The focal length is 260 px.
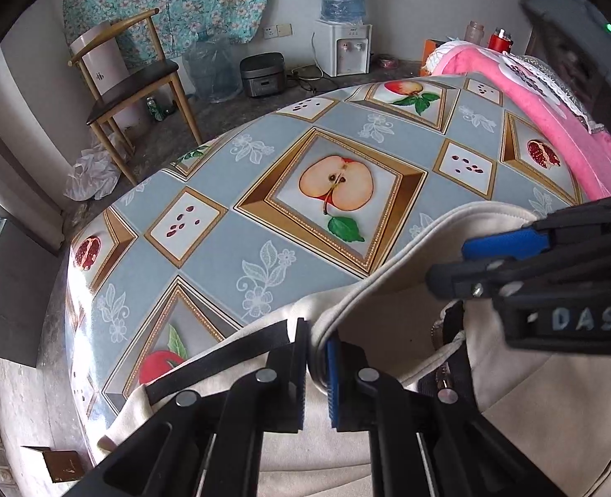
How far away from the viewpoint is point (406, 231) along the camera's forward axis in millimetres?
195

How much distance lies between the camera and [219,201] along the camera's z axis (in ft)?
0.744

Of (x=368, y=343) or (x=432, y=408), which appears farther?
(x=368, y=343)

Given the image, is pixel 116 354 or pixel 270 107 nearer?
pixel 116 354

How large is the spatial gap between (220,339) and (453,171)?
0.862 ft

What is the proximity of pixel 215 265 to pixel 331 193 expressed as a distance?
0.116 m

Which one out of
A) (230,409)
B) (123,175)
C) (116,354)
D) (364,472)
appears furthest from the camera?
(123,175)

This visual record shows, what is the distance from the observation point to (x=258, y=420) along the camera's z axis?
60mm

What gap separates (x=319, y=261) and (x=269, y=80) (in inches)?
49.79

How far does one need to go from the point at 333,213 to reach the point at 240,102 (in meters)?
1.295

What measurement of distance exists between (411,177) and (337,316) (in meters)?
0.176

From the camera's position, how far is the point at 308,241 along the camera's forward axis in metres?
0.198

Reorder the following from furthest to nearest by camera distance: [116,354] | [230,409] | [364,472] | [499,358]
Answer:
[116,354], [499,358], [364,472], [230,409]

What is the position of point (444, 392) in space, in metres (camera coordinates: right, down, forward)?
(0.045, 0.046, 0.064)

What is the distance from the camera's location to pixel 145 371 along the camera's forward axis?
155mm

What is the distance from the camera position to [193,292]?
18.5 centimetres

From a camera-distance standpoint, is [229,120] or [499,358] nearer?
[499,358]

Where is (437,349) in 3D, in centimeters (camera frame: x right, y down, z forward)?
(8.6, 6.5, 14.2)

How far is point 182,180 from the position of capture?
247 millimetres

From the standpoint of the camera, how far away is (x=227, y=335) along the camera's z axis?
16.7 centimetres

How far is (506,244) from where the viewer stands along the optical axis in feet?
0.372

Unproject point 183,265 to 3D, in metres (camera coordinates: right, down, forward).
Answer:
(-0.103, 0.013, 0.198)

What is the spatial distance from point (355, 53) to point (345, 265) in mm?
1551
